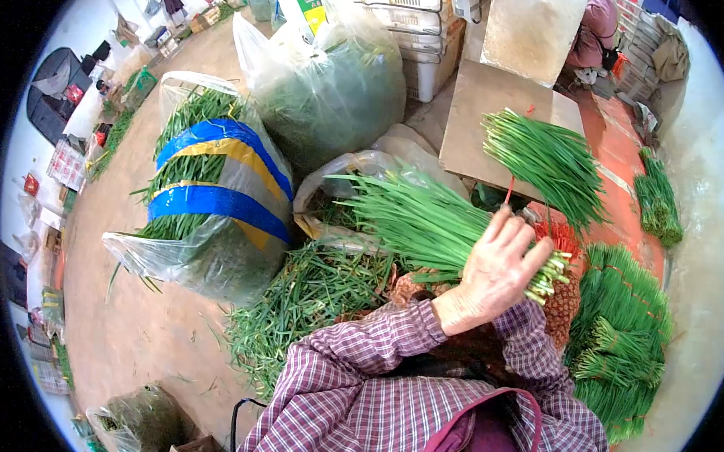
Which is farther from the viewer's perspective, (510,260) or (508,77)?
(508,77)

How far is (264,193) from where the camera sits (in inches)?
23.59

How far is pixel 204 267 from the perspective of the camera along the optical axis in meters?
0.468

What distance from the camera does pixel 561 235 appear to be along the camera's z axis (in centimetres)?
68.2

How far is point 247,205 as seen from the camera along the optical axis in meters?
0.531

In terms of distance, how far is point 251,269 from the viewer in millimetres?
603

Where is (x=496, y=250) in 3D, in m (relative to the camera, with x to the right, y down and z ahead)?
(0.138, 0.026, 0.228)

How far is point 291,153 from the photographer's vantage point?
2.527 ft

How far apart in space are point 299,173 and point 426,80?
2.162ft

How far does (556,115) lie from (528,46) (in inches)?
9.22

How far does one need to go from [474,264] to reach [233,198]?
1.577 ft

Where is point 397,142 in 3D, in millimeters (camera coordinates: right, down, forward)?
(123, -293, 829)

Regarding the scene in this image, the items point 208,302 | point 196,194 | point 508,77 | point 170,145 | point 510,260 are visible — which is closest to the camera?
point 510,260

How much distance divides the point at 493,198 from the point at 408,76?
72.8 cm

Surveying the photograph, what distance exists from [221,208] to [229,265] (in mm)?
147

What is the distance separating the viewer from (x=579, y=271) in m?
0.677

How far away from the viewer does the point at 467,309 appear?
24.4 cm

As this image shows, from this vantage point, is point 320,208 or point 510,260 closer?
point 510,260

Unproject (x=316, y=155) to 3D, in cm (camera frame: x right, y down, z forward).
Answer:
(-15.4, -23.6, 80.3)

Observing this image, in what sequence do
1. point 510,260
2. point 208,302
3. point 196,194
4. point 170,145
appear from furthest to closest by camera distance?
point 208,302 > point 170,145 > point 196,194 > point 510,260

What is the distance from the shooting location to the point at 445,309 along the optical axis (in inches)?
10.27

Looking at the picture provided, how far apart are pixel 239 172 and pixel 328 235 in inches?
13.70
